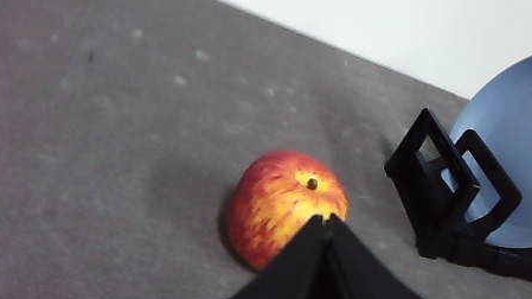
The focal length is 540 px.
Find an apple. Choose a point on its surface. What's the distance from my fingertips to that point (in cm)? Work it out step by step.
Where the fingertips would meet: at (328, 252), depth ≈ 12.3 cm
Apple: at (283, 205), depth ≈ 31.6 cm
Ahead = object depth - fingertip depth = 31.6 - 12.3 = 19.3 cm
Right of the fingertips ≈ -2.5 cm
Down from the fingertips ≈ 1.9 cm
Straight-line distance = √(ahead² + right² + down²) = √(19.3² + (-2.5)² + 1.9²) = 19.6 cm
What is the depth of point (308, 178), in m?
0.34
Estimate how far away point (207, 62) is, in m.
0.56
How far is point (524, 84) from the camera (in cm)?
54.2
